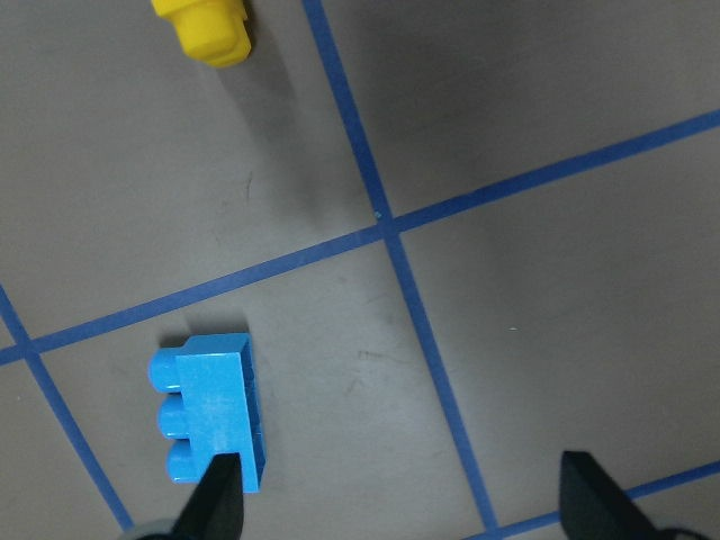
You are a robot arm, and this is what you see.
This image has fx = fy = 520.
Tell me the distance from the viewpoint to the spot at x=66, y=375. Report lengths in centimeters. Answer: About 33.1 centimeters from the camera.
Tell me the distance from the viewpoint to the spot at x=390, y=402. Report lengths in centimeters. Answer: About 34.4 centimeters from the camera.
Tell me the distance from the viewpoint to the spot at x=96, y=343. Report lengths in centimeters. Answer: About 32.6 centimeters from the camera.
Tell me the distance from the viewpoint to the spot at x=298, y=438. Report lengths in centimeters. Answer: About 34.9 centimeters from the camera.
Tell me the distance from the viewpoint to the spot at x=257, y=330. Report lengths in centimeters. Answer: About 32.7 centimeters from the camera.
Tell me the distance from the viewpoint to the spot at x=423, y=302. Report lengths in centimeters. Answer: About 32.6 centimeters from the camera.
